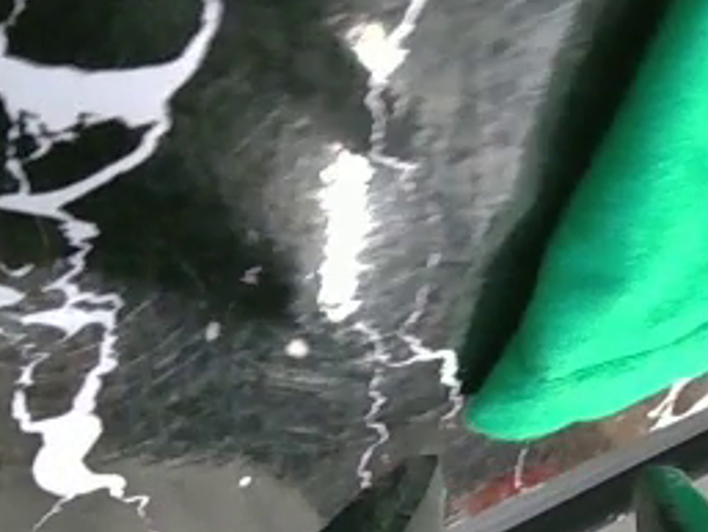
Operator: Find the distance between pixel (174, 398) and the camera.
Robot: 14.1 centimetres
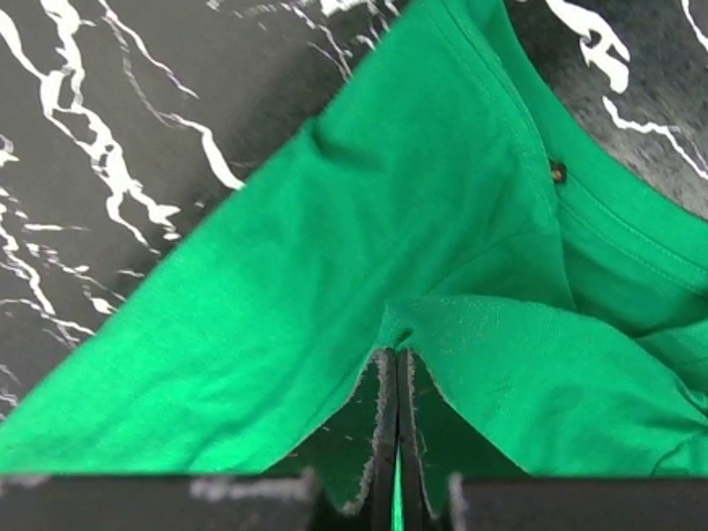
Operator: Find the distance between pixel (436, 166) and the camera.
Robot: 24.3 centimetres
